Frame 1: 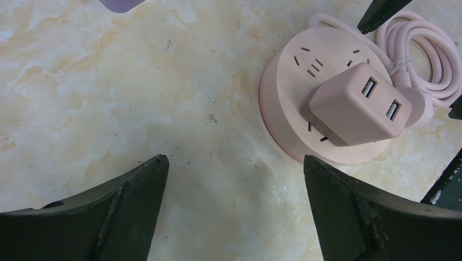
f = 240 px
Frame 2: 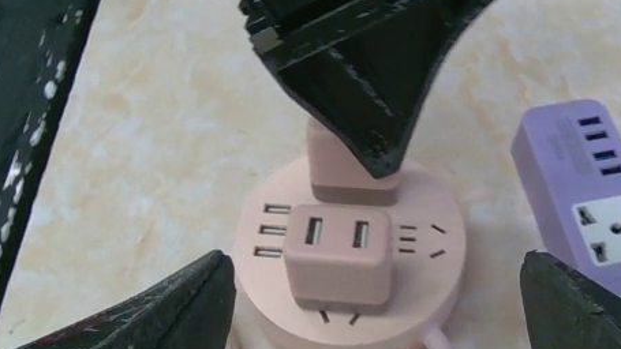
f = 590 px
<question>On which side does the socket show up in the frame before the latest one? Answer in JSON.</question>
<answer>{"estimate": "right"}</answer>
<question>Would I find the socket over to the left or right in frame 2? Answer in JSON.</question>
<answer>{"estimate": "right"}</answer>
